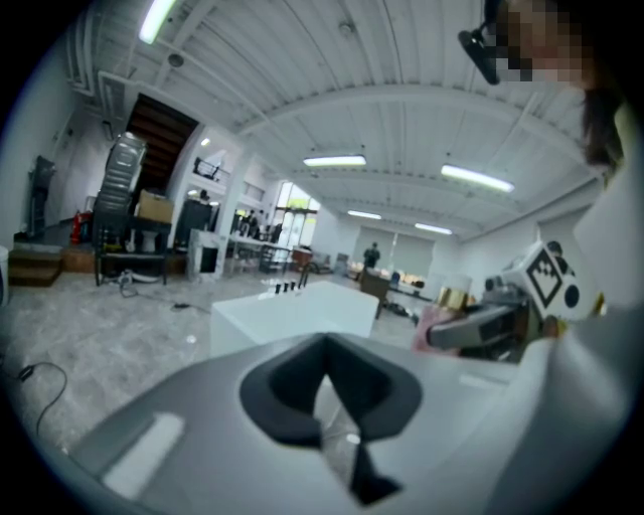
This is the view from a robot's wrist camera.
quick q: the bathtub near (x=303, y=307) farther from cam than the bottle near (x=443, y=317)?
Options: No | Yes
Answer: Yes
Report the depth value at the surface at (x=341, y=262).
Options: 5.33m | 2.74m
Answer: 5.33m
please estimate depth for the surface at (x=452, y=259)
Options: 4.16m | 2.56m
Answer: 4.16m
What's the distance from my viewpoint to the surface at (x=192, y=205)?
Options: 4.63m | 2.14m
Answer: 2.14m
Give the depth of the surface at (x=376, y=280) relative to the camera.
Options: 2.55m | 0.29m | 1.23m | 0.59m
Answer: 2.55m
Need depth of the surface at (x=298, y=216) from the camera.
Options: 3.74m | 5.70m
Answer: 5.70m
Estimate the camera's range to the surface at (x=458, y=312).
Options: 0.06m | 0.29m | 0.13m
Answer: 0.13m
